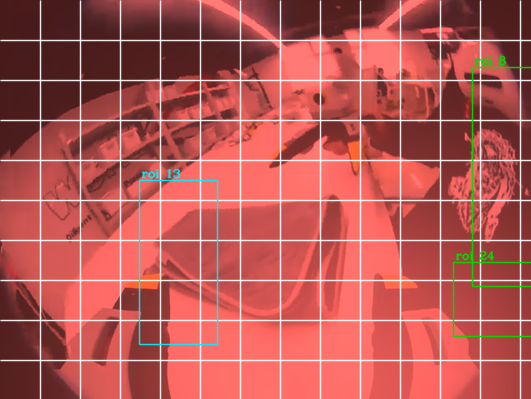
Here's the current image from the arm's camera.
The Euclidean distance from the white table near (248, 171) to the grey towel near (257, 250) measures sixteen inches.
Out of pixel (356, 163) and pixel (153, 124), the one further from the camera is pixel (153, 124).
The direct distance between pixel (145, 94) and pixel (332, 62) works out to two hundred six inches.
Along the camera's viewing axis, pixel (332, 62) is one hundred sixty inches out.
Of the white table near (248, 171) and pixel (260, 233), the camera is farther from the white table near (248, 171).
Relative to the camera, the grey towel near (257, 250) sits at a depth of eight inches.
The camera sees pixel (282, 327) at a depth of six inches.
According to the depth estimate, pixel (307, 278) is six inches from the camera.
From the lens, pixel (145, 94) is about seventy-seven inches away.
